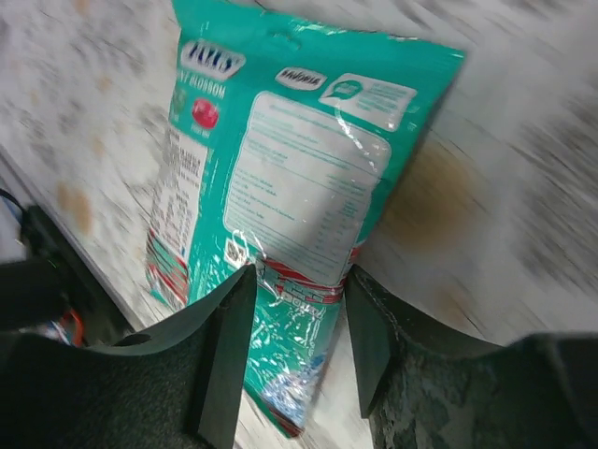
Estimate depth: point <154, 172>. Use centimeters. 23.4 centimeters.
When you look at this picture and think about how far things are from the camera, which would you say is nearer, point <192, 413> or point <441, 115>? Point <192, 413>.
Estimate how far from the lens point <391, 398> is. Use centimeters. 7.2 centimeters.
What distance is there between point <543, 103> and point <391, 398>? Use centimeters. 9.4 centimeters.
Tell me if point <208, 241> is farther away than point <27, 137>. No.
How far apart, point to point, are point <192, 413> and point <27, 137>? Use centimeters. 41.7 centimeters.
